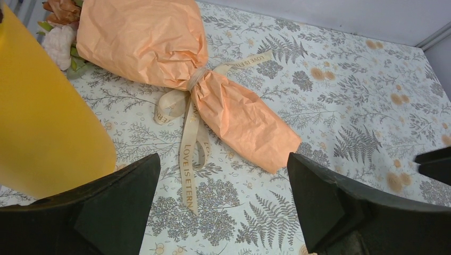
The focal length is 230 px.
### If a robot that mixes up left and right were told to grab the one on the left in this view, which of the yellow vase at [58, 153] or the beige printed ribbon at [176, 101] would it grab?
the beige printed ribbon

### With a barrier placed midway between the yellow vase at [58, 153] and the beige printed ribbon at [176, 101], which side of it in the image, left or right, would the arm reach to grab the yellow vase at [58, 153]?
left

